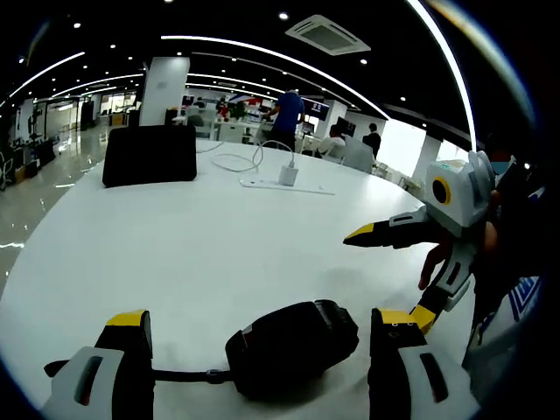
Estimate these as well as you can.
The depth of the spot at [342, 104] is 5.4 metres.
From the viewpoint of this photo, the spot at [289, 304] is 0.2 metres away.
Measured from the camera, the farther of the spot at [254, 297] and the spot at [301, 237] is the spot at [301, 237].
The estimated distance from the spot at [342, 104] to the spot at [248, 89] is 3.4 metres.
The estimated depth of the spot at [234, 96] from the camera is 5.2 metres.
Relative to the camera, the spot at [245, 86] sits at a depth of 5.2 metres.
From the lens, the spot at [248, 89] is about 5.3 metres away.
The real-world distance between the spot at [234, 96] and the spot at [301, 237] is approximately 6.6 metres.
